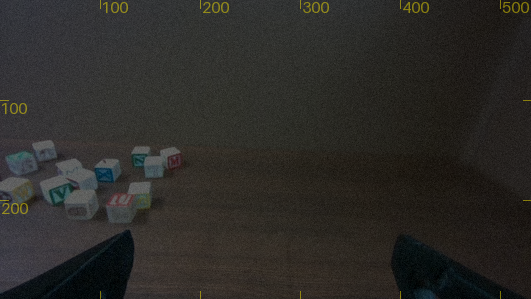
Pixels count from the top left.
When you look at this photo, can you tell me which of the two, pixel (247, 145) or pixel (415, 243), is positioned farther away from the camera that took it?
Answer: Pixel (247, 145)
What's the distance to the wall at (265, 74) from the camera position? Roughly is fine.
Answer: 58 cm
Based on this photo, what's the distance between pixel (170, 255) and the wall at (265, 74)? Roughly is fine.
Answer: 40 cm
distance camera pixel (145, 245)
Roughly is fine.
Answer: 35 cm
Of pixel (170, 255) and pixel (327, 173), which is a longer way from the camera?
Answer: Pixel (327, 173)
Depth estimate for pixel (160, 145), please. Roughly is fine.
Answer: 63 cm
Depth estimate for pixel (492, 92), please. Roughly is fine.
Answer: 61 cm
